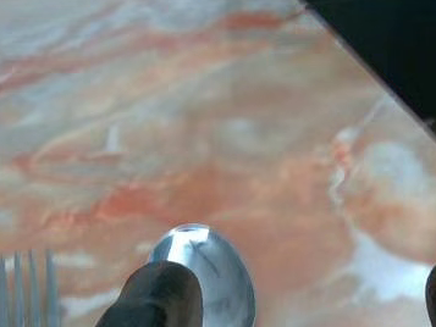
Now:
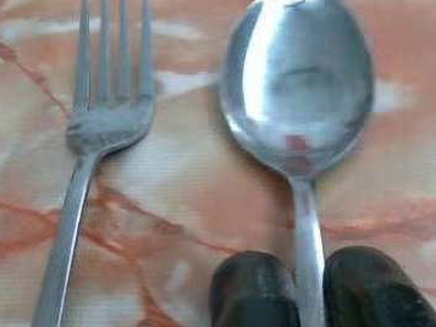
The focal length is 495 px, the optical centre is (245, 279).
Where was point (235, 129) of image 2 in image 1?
hidden
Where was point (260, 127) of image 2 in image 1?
hidden
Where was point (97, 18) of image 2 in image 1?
[15, 258]
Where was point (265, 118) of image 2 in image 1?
hidden
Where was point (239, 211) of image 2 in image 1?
out of view
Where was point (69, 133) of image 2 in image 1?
out of view
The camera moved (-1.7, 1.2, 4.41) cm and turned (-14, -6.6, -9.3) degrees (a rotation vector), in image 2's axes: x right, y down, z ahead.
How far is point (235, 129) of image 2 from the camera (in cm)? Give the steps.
Match in image 1: hidden, so can't triangulate
Estimated depth ≈ 13.2 cm
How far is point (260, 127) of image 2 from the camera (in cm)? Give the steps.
Match in image 1: hidden, so can't triangulate
Estimated depth ≈ 13.1 cm
